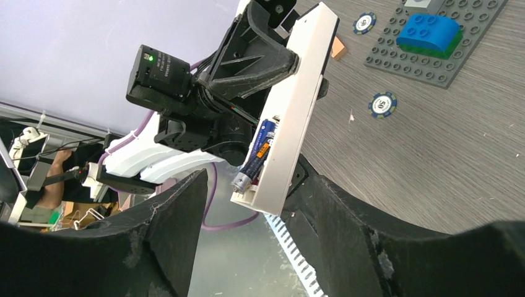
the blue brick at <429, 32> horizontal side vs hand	right
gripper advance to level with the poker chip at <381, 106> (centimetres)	20.8
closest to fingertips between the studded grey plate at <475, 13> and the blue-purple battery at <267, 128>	blue-purple battery
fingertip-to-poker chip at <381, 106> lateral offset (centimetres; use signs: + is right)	+17.1
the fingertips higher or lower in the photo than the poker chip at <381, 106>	lower
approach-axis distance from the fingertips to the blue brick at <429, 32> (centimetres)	22.6
